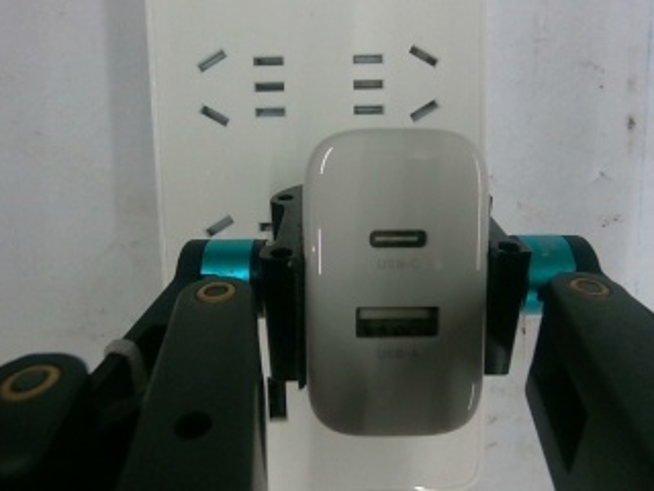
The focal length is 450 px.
Depth estimate for the white USB charger at (x=395, y=277), please. No need to be exact.

8 cm.

Which is at less depth: the point at (x=446, y=444) or the point at (x=434, y=176)?

The point at (x=434, y=176).

Say which is more distant from the camera: the point at (x=37, y=232) or the point at (x=626, y=293).

The point at (x=37, y=232).

